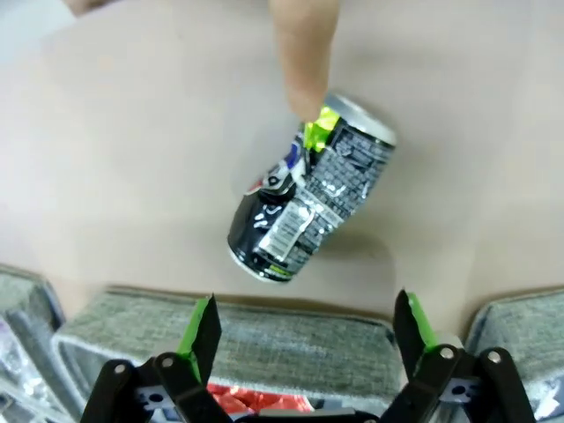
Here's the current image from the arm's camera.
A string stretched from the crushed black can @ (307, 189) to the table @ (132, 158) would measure 14.7cm.
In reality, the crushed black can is 5.1cm wide.
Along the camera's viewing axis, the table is 23.4cm out.
